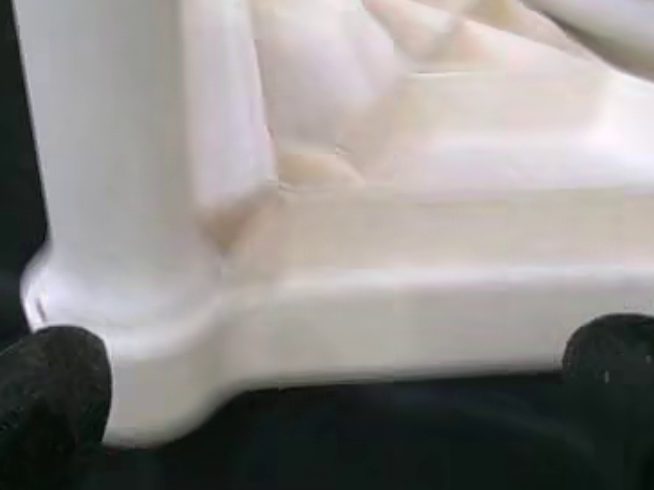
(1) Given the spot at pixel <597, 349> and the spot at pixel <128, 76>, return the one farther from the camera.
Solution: the spot at pixel <128, 76>
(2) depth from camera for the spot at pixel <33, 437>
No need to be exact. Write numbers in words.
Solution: seventy-two millimetres
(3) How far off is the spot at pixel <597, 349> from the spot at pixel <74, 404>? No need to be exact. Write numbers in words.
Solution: sixty-four millimetres
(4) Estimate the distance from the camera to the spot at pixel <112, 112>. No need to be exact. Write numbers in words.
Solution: one hundred fifty-nine millimetres
